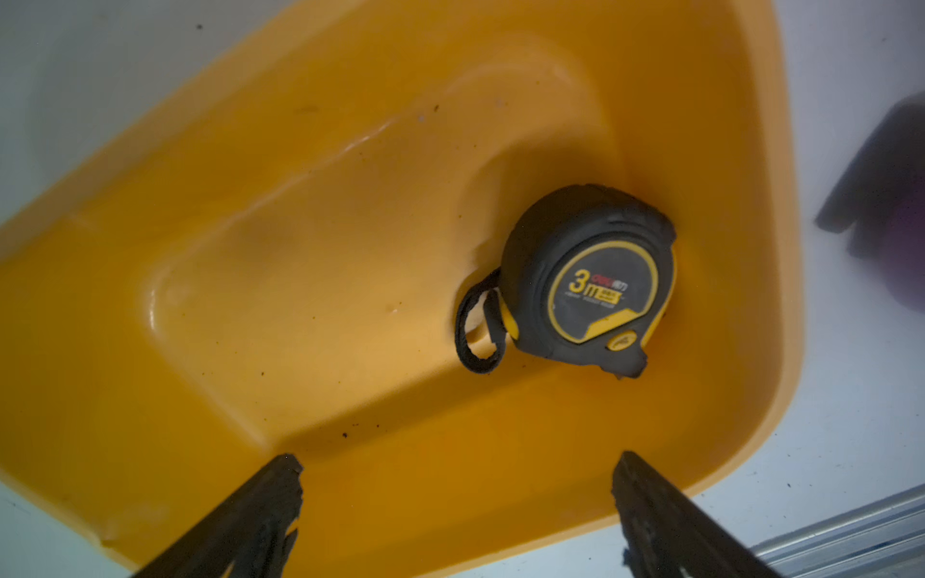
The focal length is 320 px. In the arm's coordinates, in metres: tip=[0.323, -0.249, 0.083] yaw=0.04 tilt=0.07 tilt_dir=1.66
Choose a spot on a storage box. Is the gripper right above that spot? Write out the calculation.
Storage box: at (350, 149)
Going straight down, the gripper lands at: (457, 350)
Error right in the image ≈ -0.040 m
Error up in the image ≈ 0.081 m
Image right, in the arm's axes = (cos(yaw), sin(yaw)) = (cos(0.04), sin(0.04)) = (0.999, 0.040)
Image up, in the arm's axes = (-sin(yaw), cos(yaw)) = (-0.040, 0.999)
Move = error right × image right + error up × image up = -0.040 × (0.999, 0.040) + 0.081 × (-0.040, 0.999) = (-0.043, 0.079) m
Target = tip + move = (0.323, -0.249) + (-0.043, 0.079) = (0.280, -0.170) m
Distance to move = √((-0.043)² + 0.079²) = 0.090 m
Lined up (within 0.02 m)? 0.090 ≥ 0.02, so no
